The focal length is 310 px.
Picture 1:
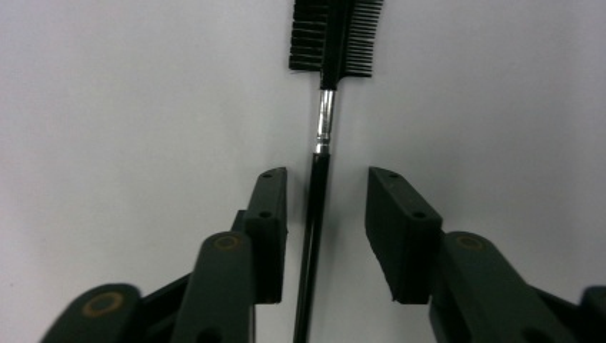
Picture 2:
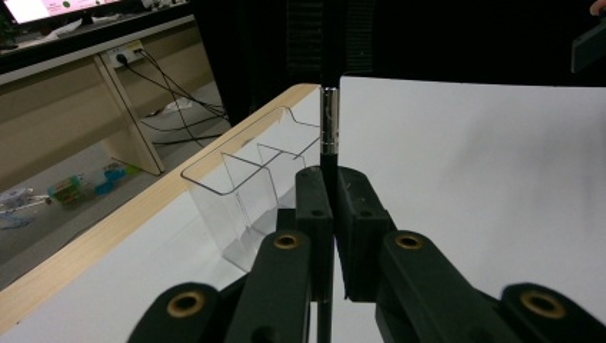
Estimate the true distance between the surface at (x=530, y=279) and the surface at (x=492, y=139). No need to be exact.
0.20 m

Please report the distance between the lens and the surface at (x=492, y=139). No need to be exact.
0.38 m

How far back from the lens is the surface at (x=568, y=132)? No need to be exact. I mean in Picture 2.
0.37 m

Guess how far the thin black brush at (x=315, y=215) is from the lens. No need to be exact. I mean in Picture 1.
0.10 m

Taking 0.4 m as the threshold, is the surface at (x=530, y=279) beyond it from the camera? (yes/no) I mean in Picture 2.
No

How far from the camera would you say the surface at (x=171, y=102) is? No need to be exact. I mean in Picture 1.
0.11 m

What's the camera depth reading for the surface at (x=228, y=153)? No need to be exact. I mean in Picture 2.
0.27 m

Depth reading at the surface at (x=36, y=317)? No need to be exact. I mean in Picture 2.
0.28 m

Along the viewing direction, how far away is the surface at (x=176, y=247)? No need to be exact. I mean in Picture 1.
0.12 m

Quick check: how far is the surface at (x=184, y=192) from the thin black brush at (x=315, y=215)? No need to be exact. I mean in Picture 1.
0.05 m

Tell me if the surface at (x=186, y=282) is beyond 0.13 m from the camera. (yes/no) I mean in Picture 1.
No

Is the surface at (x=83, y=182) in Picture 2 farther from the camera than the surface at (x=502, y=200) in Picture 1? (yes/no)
Yes

